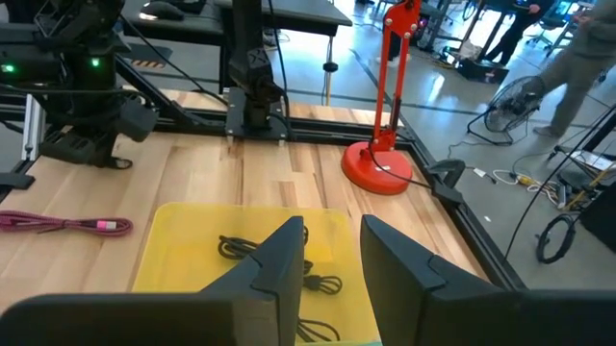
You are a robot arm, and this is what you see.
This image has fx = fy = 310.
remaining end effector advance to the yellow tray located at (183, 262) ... 25.1 cm
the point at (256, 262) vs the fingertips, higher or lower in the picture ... lower
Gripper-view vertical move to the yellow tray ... down
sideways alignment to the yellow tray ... left 17.4 cm
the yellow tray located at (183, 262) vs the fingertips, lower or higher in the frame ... lower
